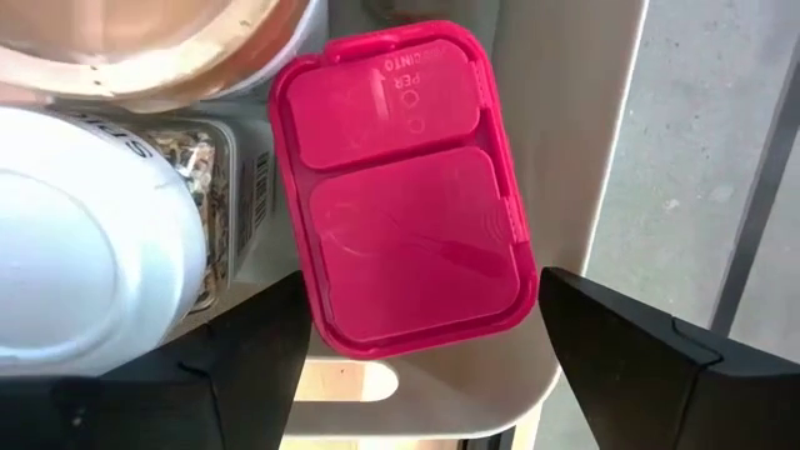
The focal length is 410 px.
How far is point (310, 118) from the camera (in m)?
0.079
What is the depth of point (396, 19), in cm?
15.4
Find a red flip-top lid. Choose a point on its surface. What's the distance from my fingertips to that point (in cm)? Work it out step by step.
Where the fingertips would meet: pixel (436, 291), depth ~ 10.9 cm
Red flip-top lid: pixel (406, 188), depth ~ 8.1 cm
Forward = object depth - fingertip depth = 8.1 - 10.9 = -2.8 cm
Right of the fingertips ~ -0.9 cm
Down from the fingertips ~ -2.5 cm
Straight-line distance = sqrt(forward**2 + right**2 + down**2) = sqrt((-2.8)**2 + (-0.9)**2 + (-2.5)**2) = 3.9 cm
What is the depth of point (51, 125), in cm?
5.5
